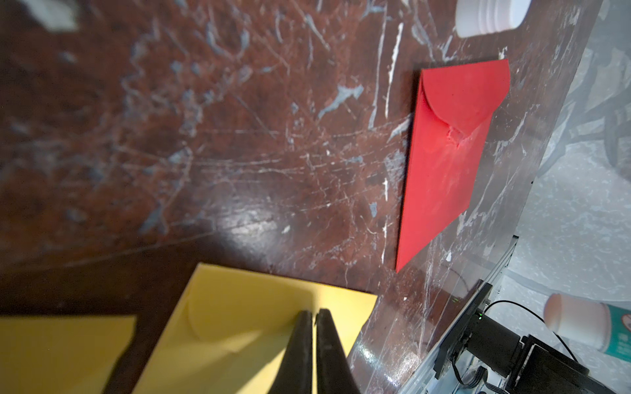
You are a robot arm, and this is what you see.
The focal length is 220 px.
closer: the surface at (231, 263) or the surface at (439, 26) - the surface at (231, 263)
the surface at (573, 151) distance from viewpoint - 45.7 cm
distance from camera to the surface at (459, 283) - 28.1 cm
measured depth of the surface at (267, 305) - 8.1 cm
